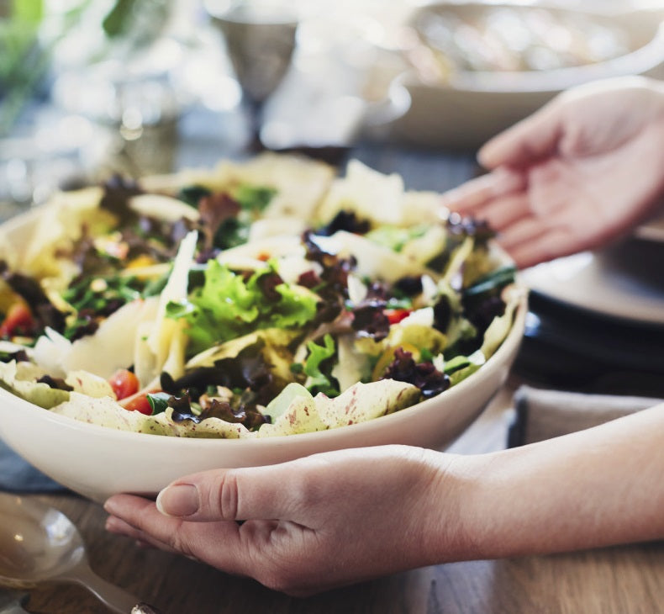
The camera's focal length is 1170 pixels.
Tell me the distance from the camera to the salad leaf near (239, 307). ~62.1 centimetres
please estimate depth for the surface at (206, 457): ~52.4 centimetres
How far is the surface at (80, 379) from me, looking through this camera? ~57.1 centimetres
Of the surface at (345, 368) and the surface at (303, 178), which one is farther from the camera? the surface at (303, 178)
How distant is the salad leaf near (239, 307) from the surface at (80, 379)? ~9.5 centimetres
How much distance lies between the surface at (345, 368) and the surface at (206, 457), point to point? ~11.0 centimetres
